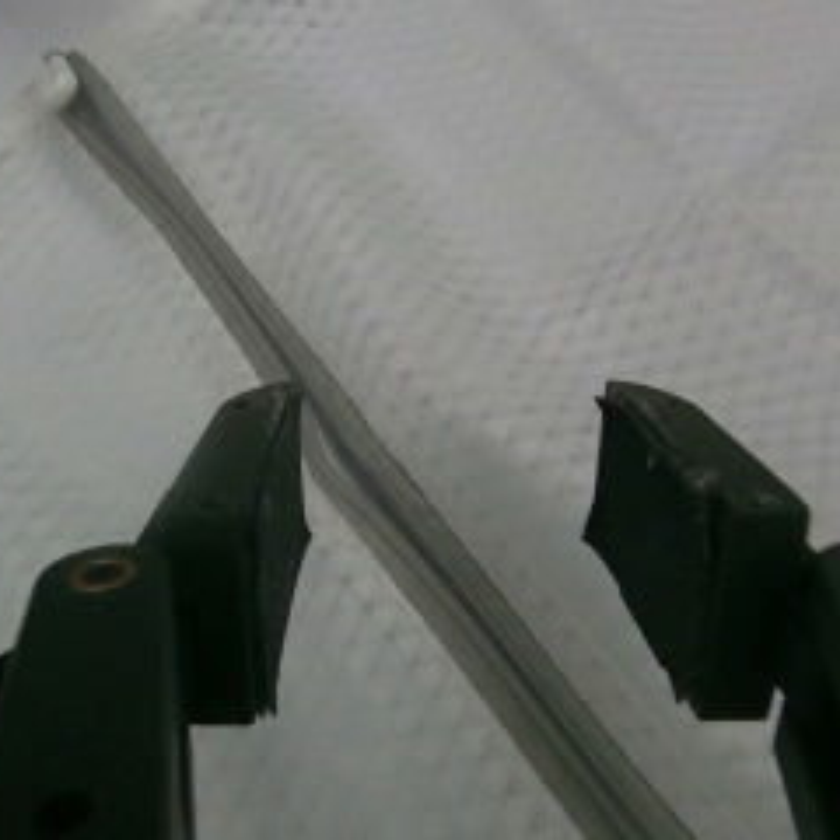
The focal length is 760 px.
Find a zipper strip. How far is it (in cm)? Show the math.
Location: (369, 481)
Endpoints: (321, 486), (379, 441)
Apparent size = √((379 - 321)² + (486 - 441)²) = 73 px
Actual size ≈ 1.5 cm
Depth = focal length · actual size / apparent size = 760 · 1.5 / 73 = 15.6 cm
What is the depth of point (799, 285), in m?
0.168
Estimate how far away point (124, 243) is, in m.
0.189
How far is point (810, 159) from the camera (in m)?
0.182
